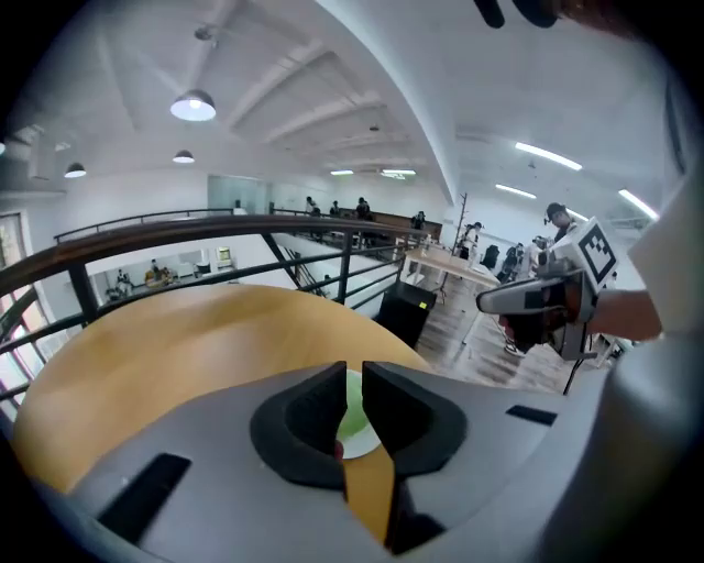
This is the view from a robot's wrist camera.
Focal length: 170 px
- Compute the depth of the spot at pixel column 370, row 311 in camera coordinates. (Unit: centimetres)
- The spot at pixel column 370, row 311 sits 168.3 centimetres from the camera.
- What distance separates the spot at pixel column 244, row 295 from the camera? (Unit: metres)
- Along the camera's viewing axis, the spot at pixel column 244, row 295 is 0.489 metres out.
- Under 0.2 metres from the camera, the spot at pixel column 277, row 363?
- No
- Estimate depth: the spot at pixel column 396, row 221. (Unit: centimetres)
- The camera sees the spot at pixel column 396, row 221 at a depth of 606.2 centimetres.
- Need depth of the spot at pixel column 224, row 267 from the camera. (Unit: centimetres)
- The distance from the camera to the spot at pixel column 224, row 267 is 534.4 centimetres.
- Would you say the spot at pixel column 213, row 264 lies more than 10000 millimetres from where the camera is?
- No
